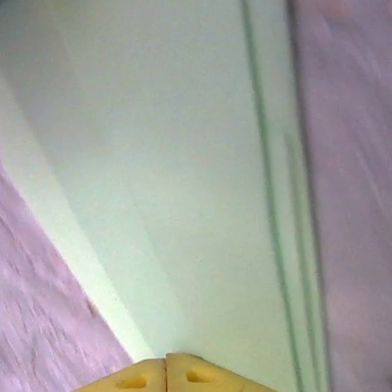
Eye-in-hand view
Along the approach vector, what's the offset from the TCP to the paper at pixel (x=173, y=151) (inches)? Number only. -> 0.4
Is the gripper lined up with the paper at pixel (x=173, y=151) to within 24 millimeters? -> No.
